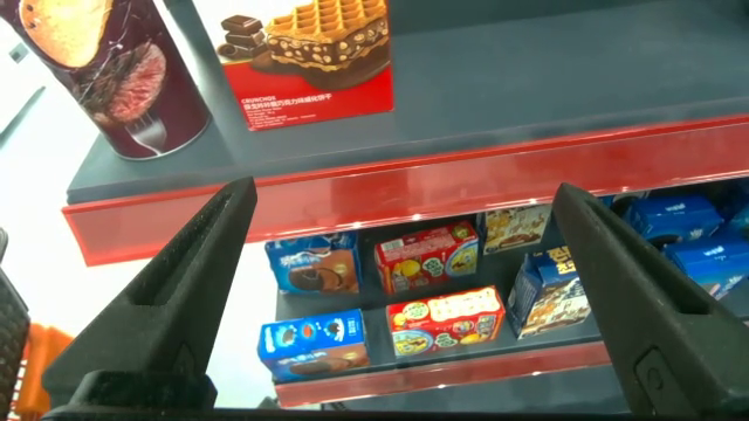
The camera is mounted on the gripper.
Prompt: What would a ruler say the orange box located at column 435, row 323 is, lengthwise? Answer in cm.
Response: 13.3 centimeters.

